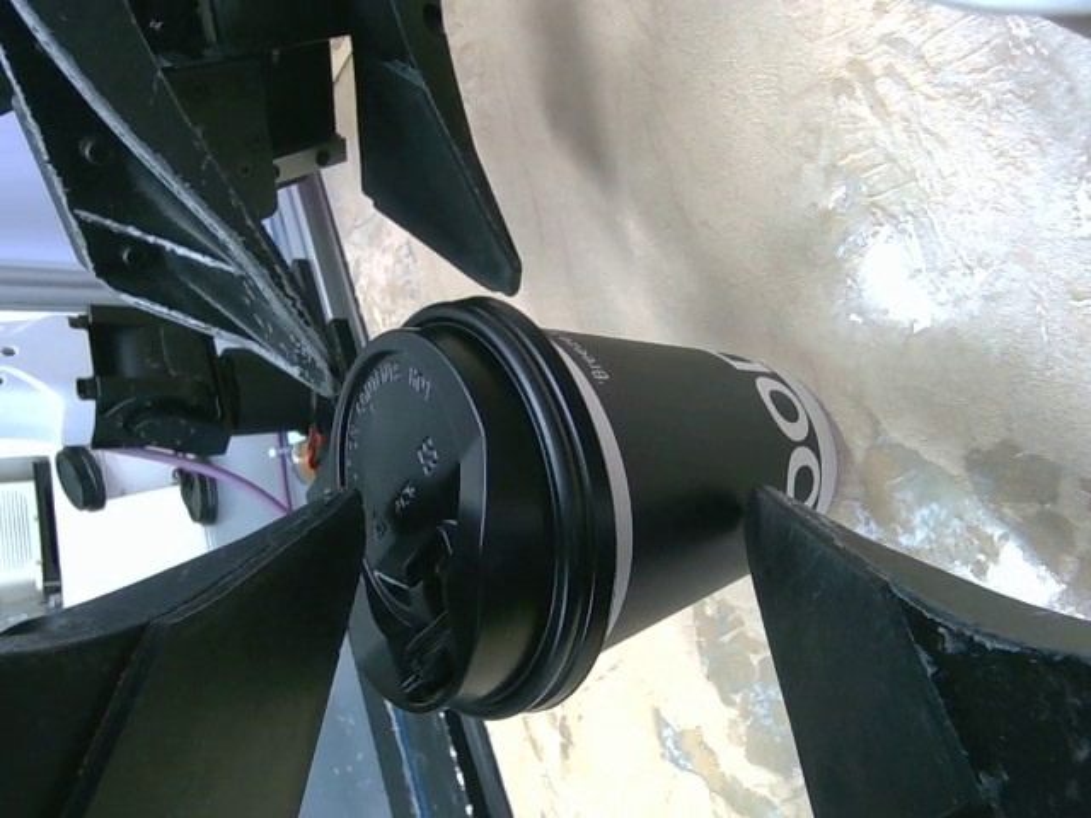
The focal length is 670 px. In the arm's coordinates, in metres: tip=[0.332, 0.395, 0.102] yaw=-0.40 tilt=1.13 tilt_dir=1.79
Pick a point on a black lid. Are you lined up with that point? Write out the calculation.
Black lid: pixel (490, 566)
Spot straight below the gripper: (552, 500)
Gap right in the picture ≈ 0.022 m (measured parallel to the ground, though from here the point appears left of the landing spot)
Gap up in the picture ≈ -0.005 m
Picture right, in the arm's axes = (cos(yaw), sin(yaw)) = (cos(-0.40), sin(-0.40)) = (0.921, -0.389)
Picture up, in the arm's axes = (-sin(yaw), cos(yaw)) = (0.389, 0.921)
Move = gap right × picture right + gap up × picture up = 0.022 × (0.921, -0.389) + (-0.005) × (0.389, 0.921) = (0.018, -0.013) m
Target = tip + move = (0.332, 0.395) + (0.018, -0.013) = (0.350, 0.382) m
Distance to move = √(0.018² + (-0.013)²) = 0.022 m
Lined up (within 0.02 m)? 0.022 ≥ 0.02, so no
